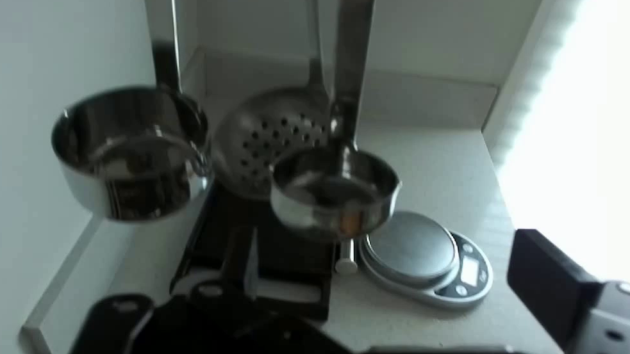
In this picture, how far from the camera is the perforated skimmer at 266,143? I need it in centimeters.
26.9 cm
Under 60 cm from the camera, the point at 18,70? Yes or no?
Yes
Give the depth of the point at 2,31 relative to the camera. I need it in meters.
0.391 m
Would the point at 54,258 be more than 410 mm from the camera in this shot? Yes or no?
Yes
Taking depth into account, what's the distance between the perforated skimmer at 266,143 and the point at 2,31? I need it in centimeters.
28.7 cm
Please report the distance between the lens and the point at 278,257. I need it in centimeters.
68.9 cm
